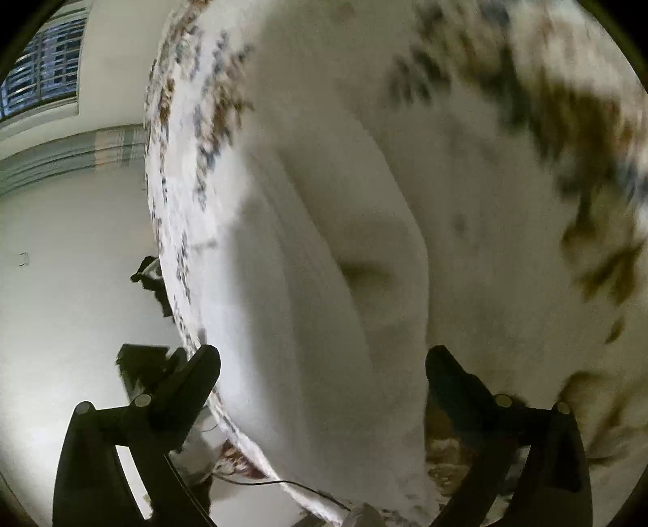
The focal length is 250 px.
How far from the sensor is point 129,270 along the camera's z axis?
1417 millimetres

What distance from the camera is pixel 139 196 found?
1.56 metres

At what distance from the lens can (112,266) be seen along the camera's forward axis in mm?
1324

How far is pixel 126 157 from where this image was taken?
1.20 m

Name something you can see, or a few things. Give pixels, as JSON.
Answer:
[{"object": "window", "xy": [40, 77]}, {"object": "bedspread", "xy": [506, 202]}]

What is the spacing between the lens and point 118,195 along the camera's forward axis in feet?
4.67

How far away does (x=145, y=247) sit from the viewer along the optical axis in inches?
60.59
